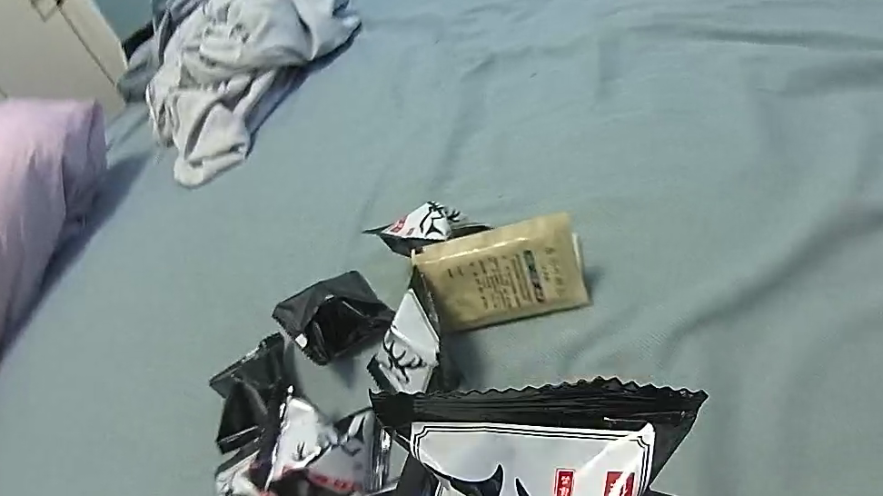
> For a time-of-flight sensor at the lens, would the black-and-white snack packet located at (x=535, y=491) or the sachet located at (x=502, y=273) return its echo earlier? Choose the sachet located at (x=502, y=273) or the black-and-white snack packet located at (x=535, y=491).
[A] the sachet
[B] the black-and-white snack packet
B
> Towing the sachet located at (x=502, y=273) and the black-and-white snack packet located at (x=535, y=491) away from the lens together, is the black-and-white snack packet located at (x=535, y=491) the trailing one?
[A] no
[B] yes
B
